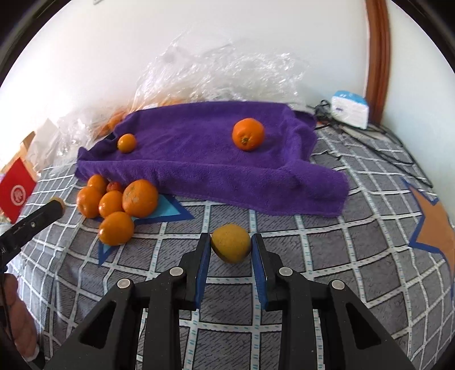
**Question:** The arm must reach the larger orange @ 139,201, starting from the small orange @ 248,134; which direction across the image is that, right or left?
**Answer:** left

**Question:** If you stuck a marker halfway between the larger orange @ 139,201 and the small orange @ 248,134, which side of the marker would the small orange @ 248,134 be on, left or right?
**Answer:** right

